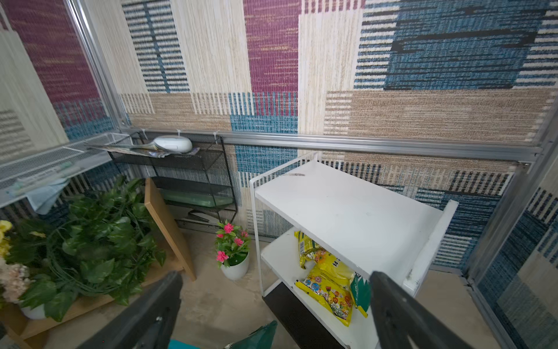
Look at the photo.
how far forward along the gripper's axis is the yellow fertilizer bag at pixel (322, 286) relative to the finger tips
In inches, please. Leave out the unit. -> 7.5
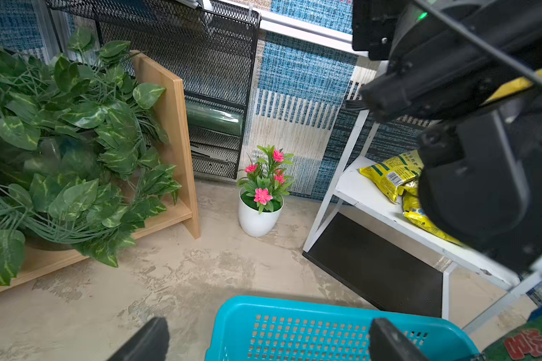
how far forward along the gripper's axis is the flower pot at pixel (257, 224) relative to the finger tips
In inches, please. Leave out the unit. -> 14.4
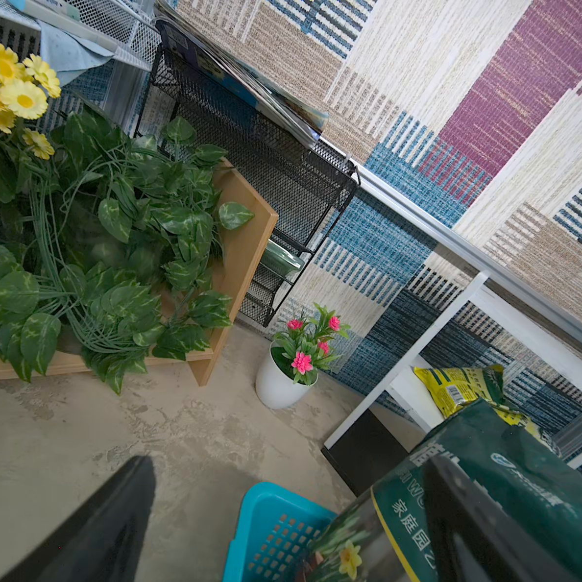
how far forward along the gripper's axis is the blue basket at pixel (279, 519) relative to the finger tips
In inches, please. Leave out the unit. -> 5.4
